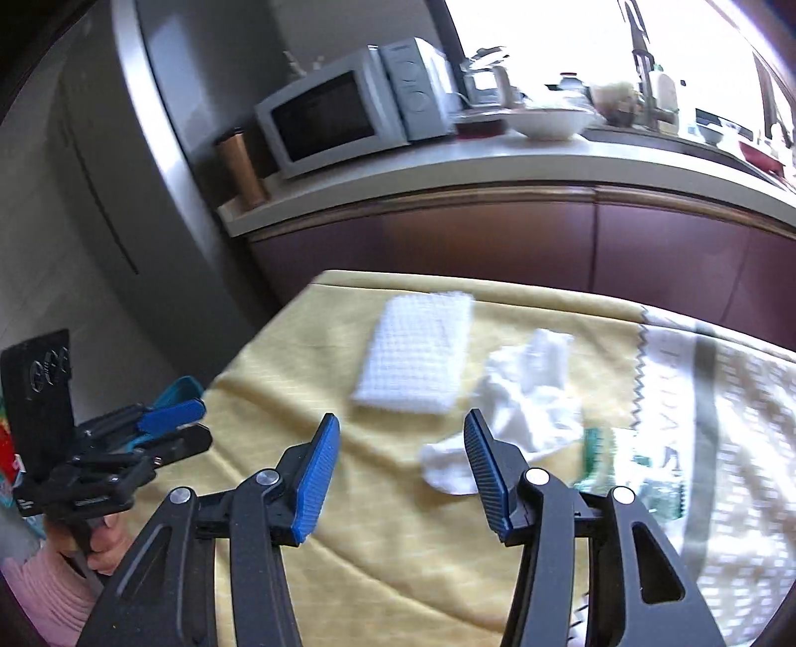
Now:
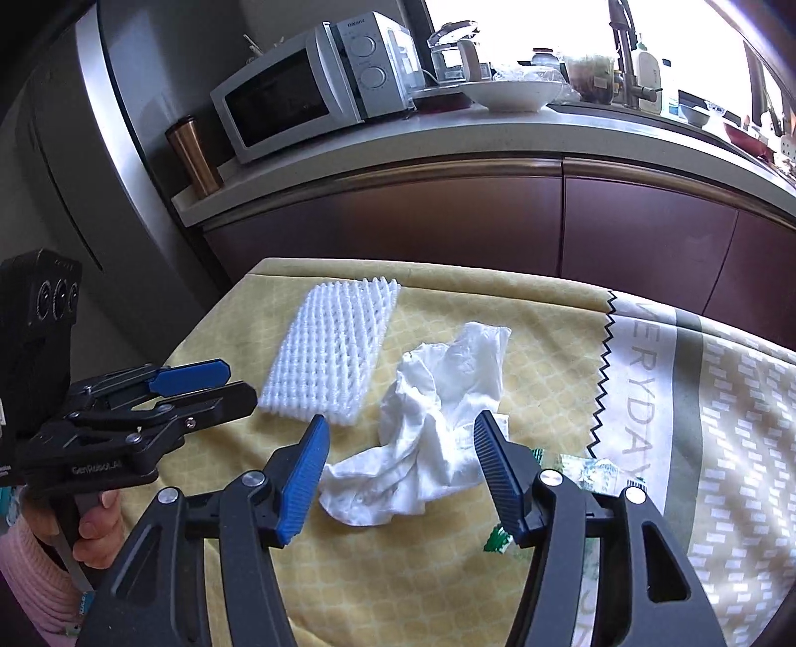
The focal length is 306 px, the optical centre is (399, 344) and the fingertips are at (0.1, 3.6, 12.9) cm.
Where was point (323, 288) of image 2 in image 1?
[402, 300]
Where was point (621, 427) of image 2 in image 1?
[656, 411]
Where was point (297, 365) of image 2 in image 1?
[390, 363]
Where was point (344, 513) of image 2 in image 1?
[448, 484]
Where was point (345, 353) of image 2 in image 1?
[435, 353]
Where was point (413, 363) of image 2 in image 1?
[500, 360]
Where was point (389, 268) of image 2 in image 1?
[459, 284]
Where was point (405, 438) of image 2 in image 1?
[500, 419]
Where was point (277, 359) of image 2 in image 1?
[368, 359]
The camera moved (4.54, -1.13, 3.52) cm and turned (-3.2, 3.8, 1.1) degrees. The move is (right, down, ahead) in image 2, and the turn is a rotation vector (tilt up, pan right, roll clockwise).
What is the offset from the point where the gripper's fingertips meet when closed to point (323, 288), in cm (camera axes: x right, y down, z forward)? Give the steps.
In image 1: (402, 300)
Lens distortion: small
Without the rotation = (402, 300) rotated by (3.2, -3.8, -1.1) degrees = (381, 282)
Shift in x = 381 − 323 = 58 px
Pixels from centre = 381 − 399 = -18 px
Depth = (focal length × move right − pixels from centre × move ahead) ÷ shift = (306 × 4.54 − (-18) × 3.52) ÷ 58 = (1389.24 − (-63.36)) ÷ 58 = 1452.6 ÷ 58 = 25.0 cm
Right of the camera ≈ -6.5 cm
Down from the camera ≈ -4.7 cm
From the fingertips = (right, down, depth) − fingertips = (-6.5, -4.7, 25.0) − (0.1, 3.6, 12.9) = (-6.6, -8.3, 12.1) cm
Between the fingers? no
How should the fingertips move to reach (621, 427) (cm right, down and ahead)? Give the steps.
In image 1: (656, 411)
Lens distortion: noticeable, but triangulation still works here
Without the rotation = (656, 411) rotated by (3.2, -3.8, -1.1) degrees = (622, 386)
Shift in y = 386 − 427 = -41 px
Pixels from centre = 386 − 344 = 42 px
Depth = (focal length × move down − pixels from centre × move ahead) ÷ shift = (306 × (-1.13) − 42 × 3.52) ÷ (-41) = (-345.78 − 147.84) ÷ (-41) = -493.62 ÷ (-41) = 12.0 cm
Right of the camera ≈ 11.1 cm
Down from the camera ≈ 4.2 cm
From the fingertips = (right, down, depth) − fingertips = (11.1, 4.2, 12.0) − (0.1, 3.6, 12.9) = (11.0, 0.6, -0.9) cm
Between the fingers? no
